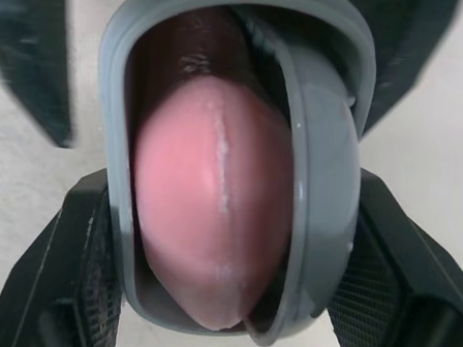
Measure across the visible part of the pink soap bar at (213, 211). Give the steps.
Real size: about 4.1 cm
Edge pixels: (213, 71), (213, 329)
Apparent size = 329 - 71 = 258 px
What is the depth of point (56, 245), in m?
0.064
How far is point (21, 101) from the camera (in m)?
0.064
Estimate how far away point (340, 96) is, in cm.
6.0
